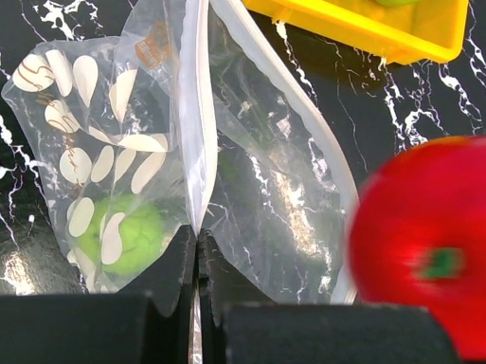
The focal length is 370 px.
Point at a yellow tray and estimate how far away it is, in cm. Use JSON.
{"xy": [337, 9], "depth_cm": 34.9}
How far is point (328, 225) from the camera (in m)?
0.411
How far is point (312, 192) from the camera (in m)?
0.406
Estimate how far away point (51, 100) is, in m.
0.331
